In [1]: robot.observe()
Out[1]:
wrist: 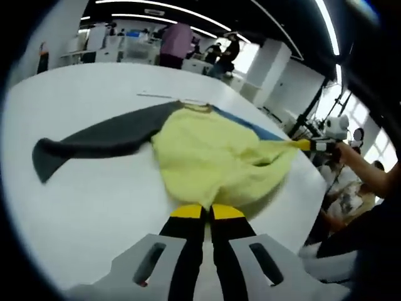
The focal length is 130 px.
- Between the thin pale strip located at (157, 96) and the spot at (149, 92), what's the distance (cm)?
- 3.7 centimetres.
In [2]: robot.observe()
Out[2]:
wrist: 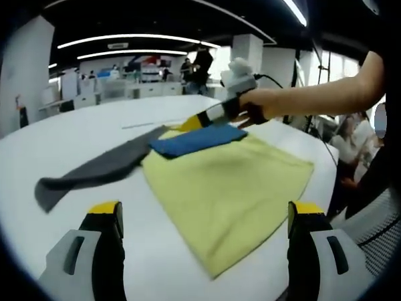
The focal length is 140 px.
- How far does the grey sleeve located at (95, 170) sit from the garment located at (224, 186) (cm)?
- 25.5 centimetres.
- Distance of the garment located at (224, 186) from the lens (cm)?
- 24.1 centimetres.
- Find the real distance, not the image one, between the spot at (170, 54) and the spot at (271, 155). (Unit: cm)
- 658.4 centimetres.
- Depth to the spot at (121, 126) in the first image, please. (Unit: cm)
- 24.1 centimetres.
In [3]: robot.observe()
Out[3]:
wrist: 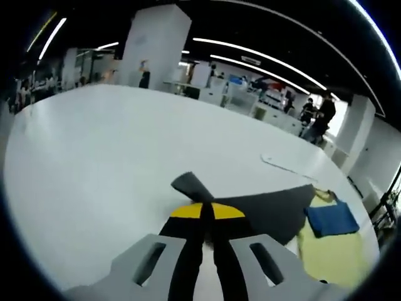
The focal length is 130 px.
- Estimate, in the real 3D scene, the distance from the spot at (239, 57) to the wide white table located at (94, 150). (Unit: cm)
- 676.6 centimetres.
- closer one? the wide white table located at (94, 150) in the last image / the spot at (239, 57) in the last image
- The wide white table located at (94, 150) in the last image.
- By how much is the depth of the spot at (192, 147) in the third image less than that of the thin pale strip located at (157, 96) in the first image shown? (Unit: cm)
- 5.7 centimetres.
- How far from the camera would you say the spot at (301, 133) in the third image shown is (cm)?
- 203.6 centimetres.
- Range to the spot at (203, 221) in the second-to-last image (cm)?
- 17.8 centimetres.
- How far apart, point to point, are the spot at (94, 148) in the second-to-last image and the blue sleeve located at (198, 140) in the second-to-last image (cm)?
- 29.8 centimetres.
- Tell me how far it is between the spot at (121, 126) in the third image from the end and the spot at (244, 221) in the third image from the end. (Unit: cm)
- 27.9 centimetres.
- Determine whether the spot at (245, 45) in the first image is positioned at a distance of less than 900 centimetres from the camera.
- Yes.
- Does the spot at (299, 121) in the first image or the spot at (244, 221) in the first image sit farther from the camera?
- The spot at (299, 121) in the first image.
